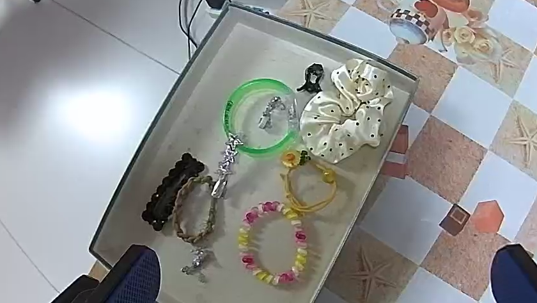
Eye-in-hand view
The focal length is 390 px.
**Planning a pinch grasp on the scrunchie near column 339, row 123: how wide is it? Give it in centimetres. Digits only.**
6.5

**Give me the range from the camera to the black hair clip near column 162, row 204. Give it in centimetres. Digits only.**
35.2

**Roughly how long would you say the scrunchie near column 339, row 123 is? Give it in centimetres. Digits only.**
9.4

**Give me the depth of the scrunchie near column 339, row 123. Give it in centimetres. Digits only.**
35.9

